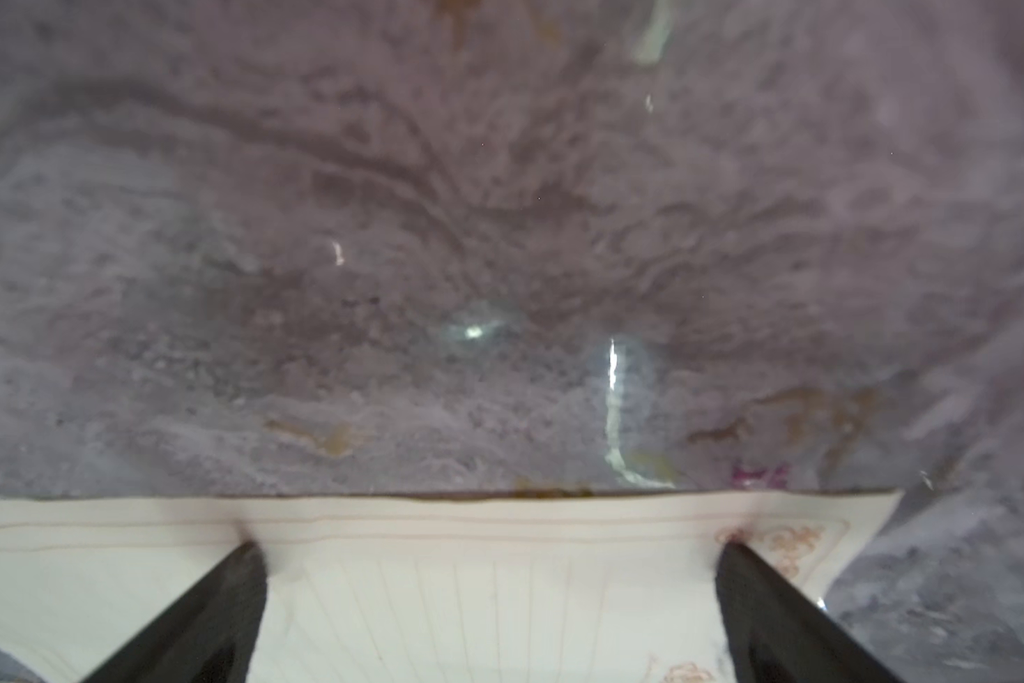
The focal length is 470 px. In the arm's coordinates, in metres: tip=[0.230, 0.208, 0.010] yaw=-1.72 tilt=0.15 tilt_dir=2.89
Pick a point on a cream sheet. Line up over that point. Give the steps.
Cream sheet: at (451, 615)
Spot straight below the gripper: (489, 558)
Error right in the image ≈ -0.009 m
Error up in the image ≈ -0.027 m
Image right, in the arm's axes = (cos(yaw), sin(yaw)) = (cos(-1.72), sin(-1.72)) = (-0.149, -0.989)
Image up, in the arm's axes = (-sin(yaw), cos(yaw)) = (0.989, -0.149)
Move = error right * image right + error up * image up = -0.009 * (-0.149, -0.989) + (-0.027) * (0.989, -0.149) = (-0.025, 0.013) m
New position = tip + move = (0.230, 0.208) + (-0.025, 0.013) = (0.205, 0.221) m
Distance to move = sqrt((-0.025)^2 + 0.013^2) = 0.028 m
Lined up to begin with (within 0.02 m)? 0.028 >= 0.02, so no
